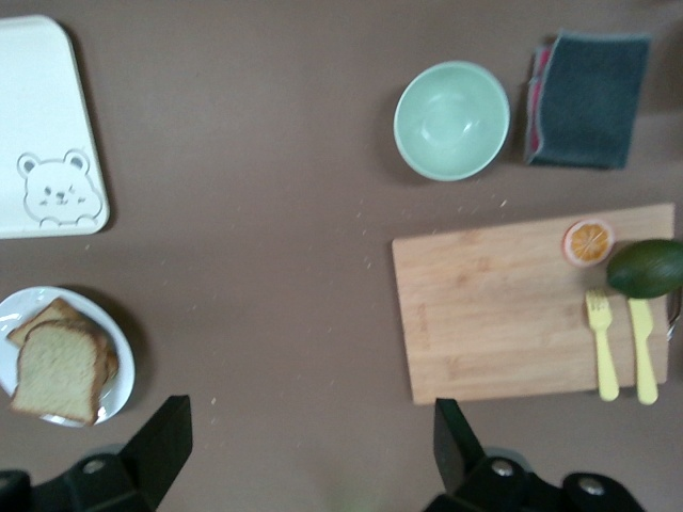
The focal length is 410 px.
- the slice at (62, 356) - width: 11 cm
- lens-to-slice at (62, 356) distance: 56 cm
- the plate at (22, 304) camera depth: 59 cm
